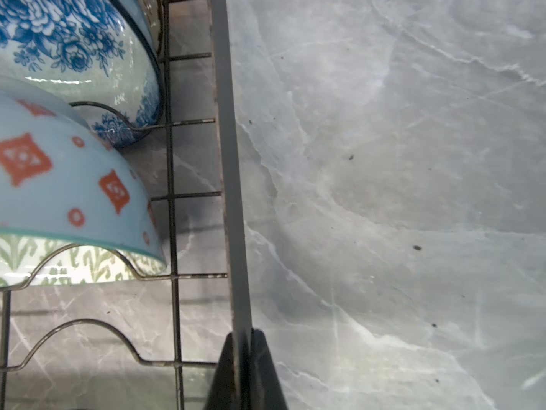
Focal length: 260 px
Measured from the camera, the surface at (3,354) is 14 centimeters away.
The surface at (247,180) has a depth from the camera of 15 centimeters.
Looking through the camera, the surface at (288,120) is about 15 centimeters away.
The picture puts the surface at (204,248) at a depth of 14 centimeters.
